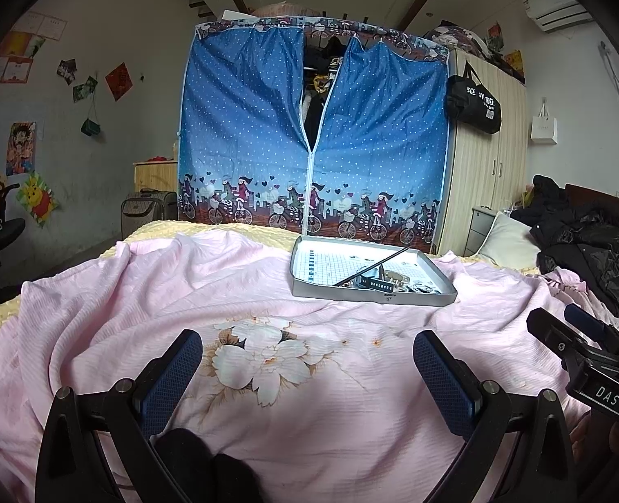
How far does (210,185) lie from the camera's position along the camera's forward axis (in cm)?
126.8

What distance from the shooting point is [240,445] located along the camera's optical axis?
0.16 metres

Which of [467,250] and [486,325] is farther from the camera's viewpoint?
[467,250]

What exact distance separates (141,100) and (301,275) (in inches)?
110.73

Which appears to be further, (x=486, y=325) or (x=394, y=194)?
(x=394, y=194)

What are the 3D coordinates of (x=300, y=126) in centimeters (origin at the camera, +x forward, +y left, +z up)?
(117.2, 4.6, 64.3)

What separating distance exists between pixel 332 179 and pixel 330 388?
113.7cm

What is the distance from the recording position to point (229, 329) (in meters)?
0.25

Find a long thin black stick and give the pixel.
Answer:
[375, 265]

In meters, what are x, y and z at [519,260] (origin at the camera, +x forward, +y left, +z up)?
(0.773, -0.876, -0.029)

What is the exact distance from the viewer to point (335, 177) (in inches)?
48.53

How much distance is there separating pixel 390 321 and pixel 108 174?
2.57 metres

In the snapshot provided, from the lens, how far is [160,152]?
2195 mm

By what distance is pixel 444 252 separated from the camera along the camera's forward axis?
1.44 m

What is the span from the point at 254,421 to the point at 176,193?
153.4 centimetres

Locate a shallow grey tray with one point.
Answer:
(300, 270)

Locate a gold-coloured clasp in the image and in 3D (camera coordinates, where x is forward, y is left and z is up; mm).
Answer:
(394, 275), at (493, -174, -49)

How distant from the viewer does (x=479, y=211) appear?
1.26 meters

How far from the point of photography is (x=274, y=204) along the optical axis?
1.29 m

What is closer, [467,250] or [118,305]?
[118,305]
